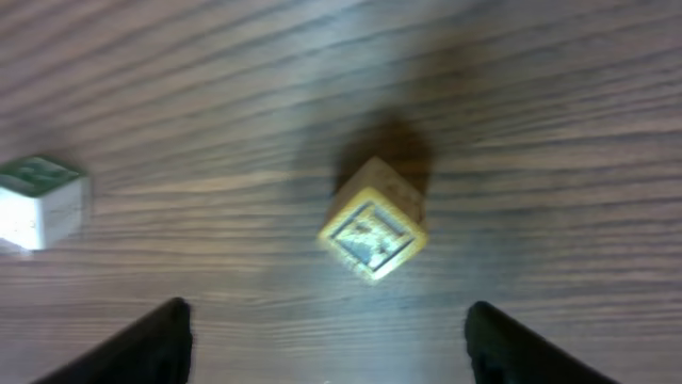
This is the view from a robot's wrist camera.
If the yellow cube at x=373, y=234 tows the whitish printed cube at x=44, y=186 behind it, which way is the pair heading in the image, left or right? right
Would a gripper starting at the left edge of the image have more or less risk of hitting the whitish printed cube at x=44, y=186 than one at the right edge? more
